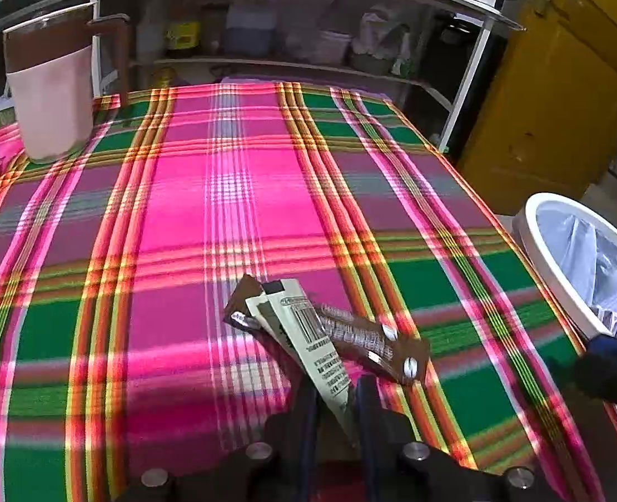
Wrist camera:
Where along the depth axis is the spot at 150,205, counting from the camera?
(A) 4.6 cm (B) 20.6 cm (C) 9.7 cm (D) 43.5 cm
B
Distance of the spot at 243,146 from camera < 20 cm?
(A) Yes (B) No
B
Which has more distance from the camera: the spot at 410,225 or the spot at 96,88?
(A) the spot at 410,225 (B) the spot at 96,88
B
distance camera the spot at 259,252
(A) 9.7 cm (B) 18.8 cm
B
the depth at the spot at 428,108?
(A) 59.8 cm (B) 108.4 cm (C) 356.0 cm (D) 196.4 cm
B
